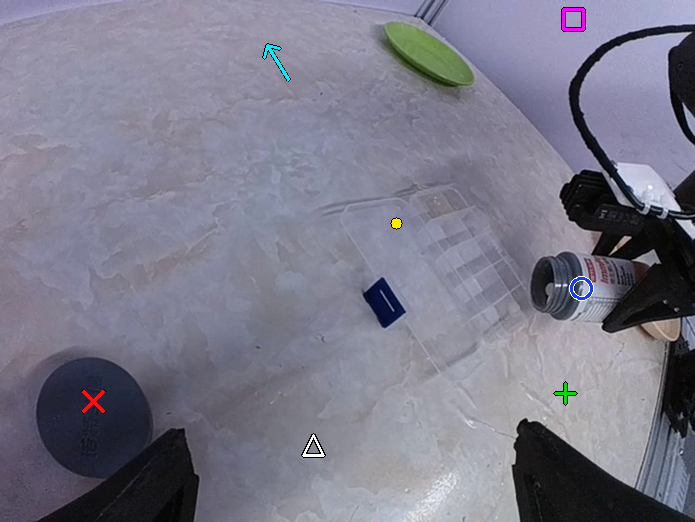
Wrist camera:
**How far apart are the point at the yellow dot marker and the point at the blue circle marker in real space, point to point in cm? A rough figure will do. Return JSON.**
{"estimate_cm": 14}

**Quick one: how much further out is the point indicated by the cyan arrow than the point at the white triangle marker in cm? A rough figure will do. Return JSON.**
{"estimate_cm": 17}

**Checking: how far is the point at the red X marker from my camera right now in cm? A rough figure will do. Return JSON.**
{"estimate_cm": 13}

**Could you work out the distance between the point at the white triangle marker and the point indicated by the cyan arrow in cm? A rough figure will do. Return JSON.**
{"estimate_cm": 36}

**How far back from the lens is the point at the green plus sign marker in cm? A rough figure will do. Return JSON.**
{"estimate_cm": 27}

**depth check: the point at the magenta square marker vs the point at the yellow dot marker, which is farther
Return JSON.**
{"estimate": "point at the magenta square marker"}

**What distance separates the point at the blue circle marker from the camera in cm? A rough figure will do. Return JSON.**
{"estimate_cm": 23}

